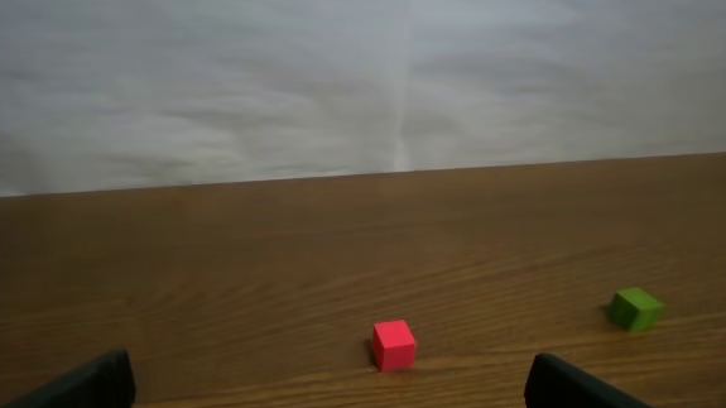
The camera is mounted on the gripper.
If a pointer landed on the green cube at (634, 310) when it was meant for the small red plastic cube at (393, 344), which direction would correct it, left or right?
left
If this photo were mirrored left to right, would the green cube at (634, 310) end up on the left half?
yes
